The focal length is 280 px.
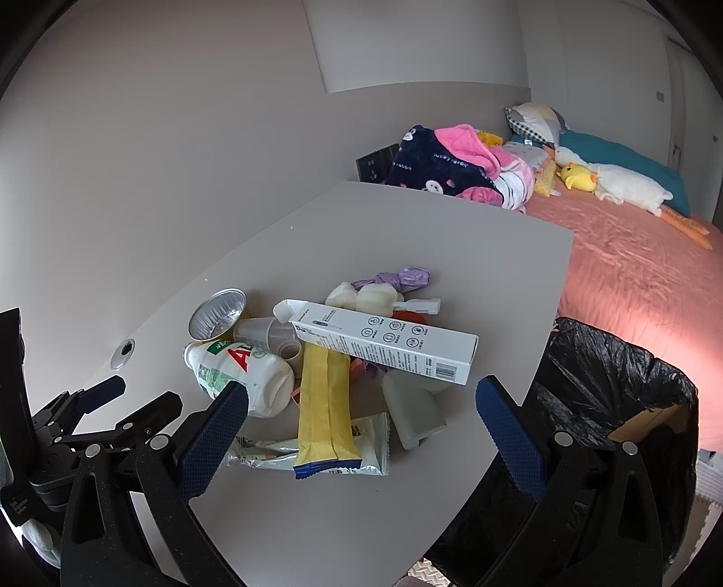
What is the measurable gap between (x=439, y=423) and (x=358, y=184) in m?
0.532

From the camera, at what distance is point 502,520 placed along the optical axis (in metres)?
0.242

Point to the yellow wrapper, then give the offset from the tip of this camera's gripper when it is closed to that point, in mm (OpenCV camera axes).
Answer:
(323, 406), offset (-26, 32, 46)

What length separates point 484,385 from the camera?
9.7 centimetres

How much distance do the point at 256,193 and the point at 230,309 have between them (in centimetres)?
24.9

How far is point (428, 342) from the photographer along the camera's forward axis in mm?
180

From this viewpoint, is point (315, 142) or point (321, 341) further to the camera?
point (315, 142)

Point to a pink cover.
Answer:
[632, 271]

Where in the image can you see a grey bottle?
(414, 413)

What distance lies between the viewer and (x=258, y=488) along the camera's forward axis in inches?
6.94

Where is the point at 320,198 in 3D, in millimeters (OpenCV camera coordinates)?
(-88, -222, 554)

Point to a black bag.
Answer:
(610, 406)

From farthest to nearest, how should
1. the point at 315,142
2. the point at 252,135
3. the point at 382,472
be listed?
the point at 315,142, the point at 252,135, the point at 382,472

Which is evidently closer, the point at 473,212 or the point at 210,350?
the point at 210,350

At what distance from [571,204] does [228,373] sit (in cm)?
132.7

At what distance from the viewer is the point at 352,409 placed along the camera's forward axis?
219mm

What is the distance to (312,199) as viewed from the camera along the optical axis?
55.7 centimetres

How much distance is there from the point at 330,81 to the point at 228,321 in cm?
52.6

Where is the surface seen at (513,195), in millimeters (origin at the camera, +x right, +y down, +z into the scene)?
(453, -324, 698)

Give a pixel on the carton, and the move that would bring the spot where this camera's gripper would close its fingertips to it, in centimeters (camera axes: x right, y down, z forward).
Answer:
(384, 341), offset (1.4, -1.1, 5.9)

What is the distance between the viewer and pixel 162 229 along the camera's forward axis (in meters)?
0.351

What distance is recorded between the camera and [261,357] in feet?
0.733
